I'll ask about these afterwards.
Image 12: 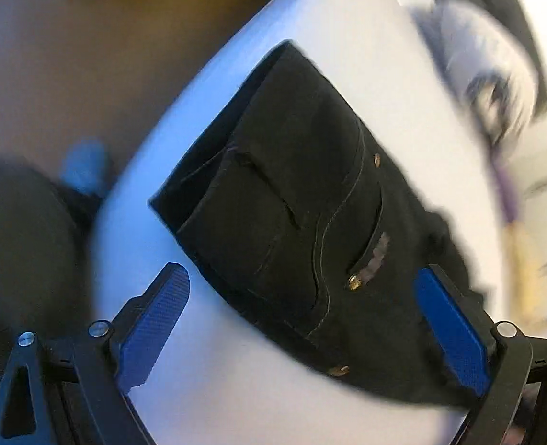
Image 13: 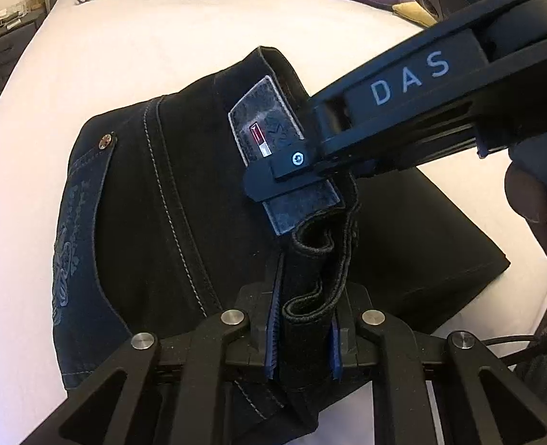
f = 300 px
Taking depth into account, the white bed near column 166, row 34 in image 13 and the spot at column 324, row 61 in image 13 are 0.36m apart.
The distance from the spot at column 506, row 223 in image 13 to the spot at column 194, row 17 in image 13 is 0.81m.
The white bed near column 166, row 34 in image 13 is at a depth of 0.54m.
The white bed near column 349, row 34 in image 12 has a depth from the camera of 0.41m.
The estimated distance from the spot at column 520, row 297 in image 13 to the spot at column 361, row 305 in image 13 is 0.28m.
